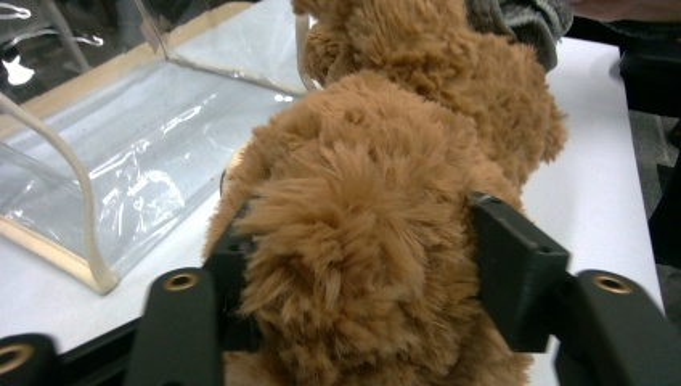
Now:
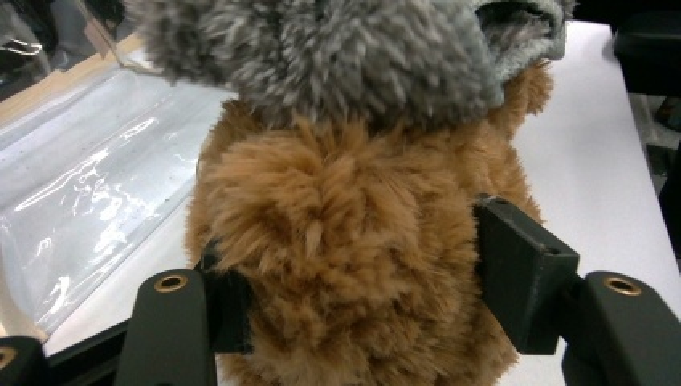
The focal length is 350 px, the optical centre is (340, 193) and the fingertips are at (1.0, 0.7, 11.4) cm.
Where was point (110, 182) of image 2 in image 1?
[161, 161]
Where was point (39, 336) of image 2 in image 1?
[110, 281]
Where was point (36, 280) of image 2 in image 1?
[105, 237]
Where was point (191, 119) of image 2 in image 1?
[231, 110]
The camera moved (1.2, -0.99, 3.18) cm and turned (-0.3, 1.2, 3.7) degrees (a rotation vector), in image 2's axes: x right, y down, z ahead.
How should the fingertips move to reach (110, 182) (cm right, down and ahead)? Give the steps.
In image 1: (161, 161)
Lens distortion: small
With the camera's turn undone = (161, 161) rotated by (0.3, -1.2, -3.7) degrees = (150, 171)
Parallax in x = 150 - 110 = 40 px
Pixels from centre = 150 - 340 = -190 px
Depth = (focal length × move right - pixels from centre × move ahead) / parallax = (350 × 1.2 - (-190) × 3.18) / 40 = (420 - (-604.2)) / 40 = 1024.2 / 40 = 25.6 cm
Right of the camera ≈ -17.1 cm
Down from the camera ≈ -0.8 cm
From the fingertips = (right, down, depth) - fingertips = (-17.1, -0.8, 25.6) - (1.0, 0.7, 11.4) = (-18.1, -1.5, 14.2) cm
Between the fingers? no
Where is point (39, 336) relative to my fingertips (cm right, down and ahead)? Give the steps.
In image 1: (110, 281)
Lens distortion: small
With the camera's turn undone = (110, 281) rotated by (0.3, -1.2, -3.7) degrees = (106, 295)
Parallax in x = 106 - 39 = 67 px
Pixels from centre = 106 - 340 = -234 px
Depth = (focal length × move right - pixels from centre × move ahead) / parallax = (350 × 1.2 - (-234) × 3.18) / 67 = (420 - (-744.12)) / 67 = 1164.12 / 67 = 17.4 cm
Right of the camera ≈ -15.2 cm
Down from the camera ≈ 7.2 cm
From the fingertips = (right, down, depth) - fingertips = (-15.2, 7.2, 17.4) - (1.0, 0.7, 11.4) = (-16.2, 6.5, 6.0) cm
Between the fingers? no
